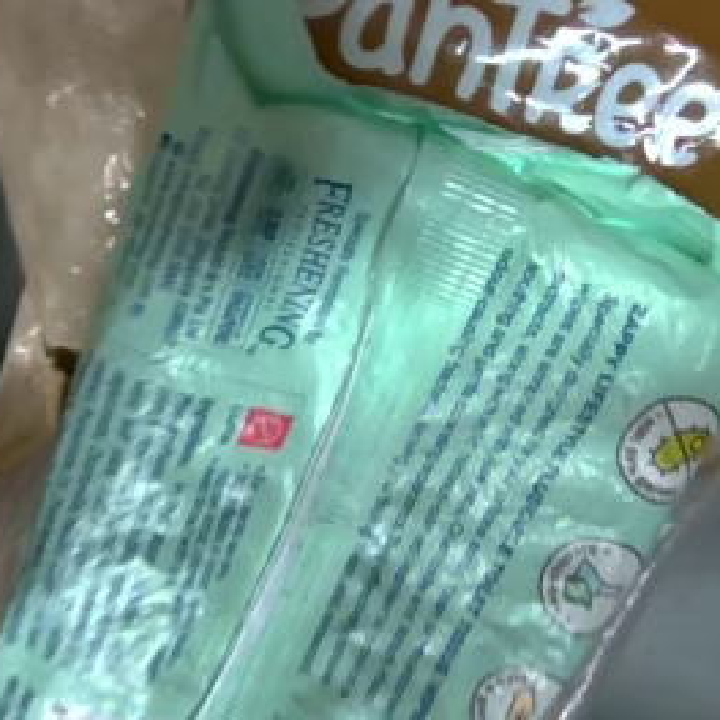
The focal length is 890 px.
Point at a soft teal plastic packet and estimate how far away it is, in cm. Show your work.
Position in the image: (410, 388)
Endpoints: (88, 365), (656, 541)
Size in pixels = sqrt((656 - 88)**2 + (541 - 365)**2) = 595 px
True size ~ 6.7 cm
Depth = focal length * true size / size in pixels = 890 * 6.7 / 595 = 10.0 cm
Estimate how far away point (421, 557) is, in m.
0.105
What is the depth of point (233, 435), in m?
0.100
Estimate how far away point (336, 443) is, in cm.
10.1
